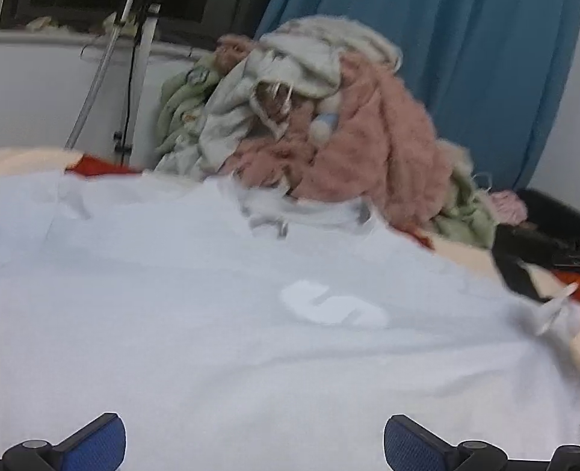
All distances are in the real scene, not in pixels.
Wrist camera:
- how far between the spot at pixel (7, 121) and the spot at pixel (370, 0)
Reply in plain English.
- I get 138.0 cm.
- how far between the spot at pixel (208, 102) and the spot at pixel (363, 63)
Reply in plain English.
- I get 43.3 cm.
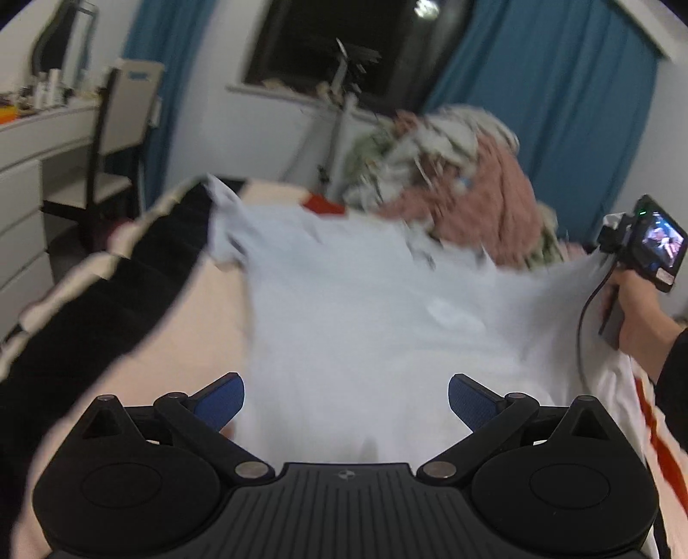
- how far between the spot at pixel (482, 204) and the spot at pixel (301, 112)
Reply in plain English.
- I get 99.6 cm.
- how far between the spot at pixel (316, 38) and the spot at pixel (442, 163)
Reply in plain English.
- I get 104.6 cm.
